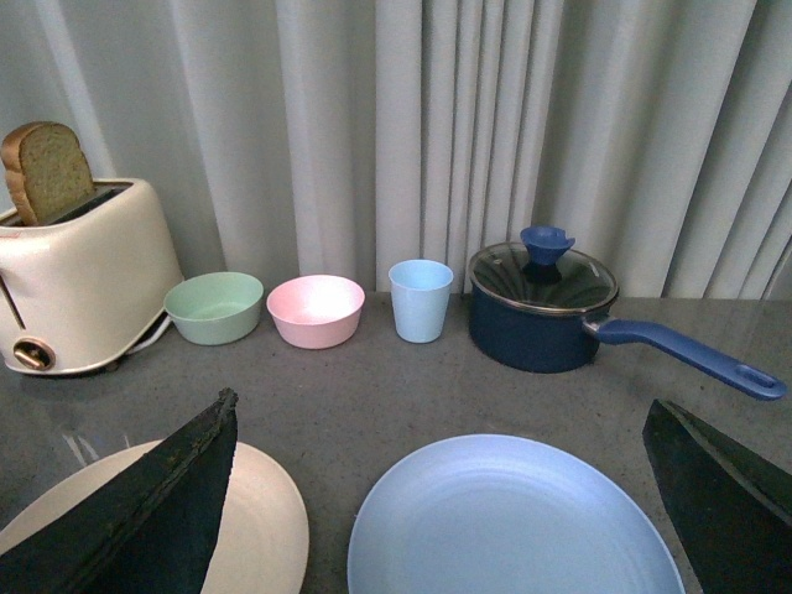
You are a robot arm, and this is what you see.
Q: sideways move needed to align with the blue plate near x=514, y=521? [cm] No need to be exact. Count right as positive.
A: 8
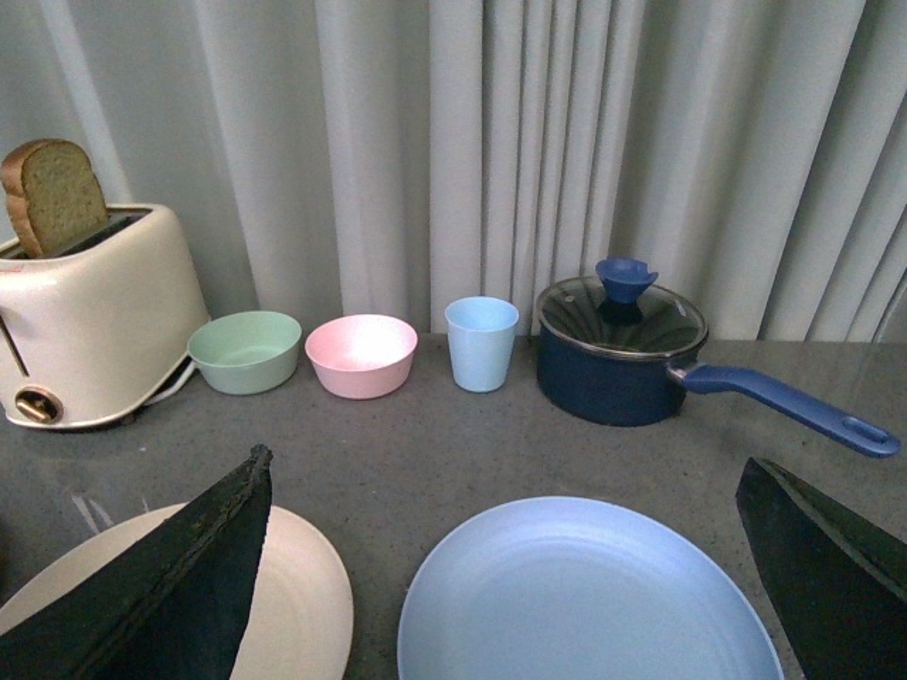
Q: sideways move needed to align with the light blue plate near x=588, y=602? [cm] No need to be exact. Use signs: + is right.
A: 8
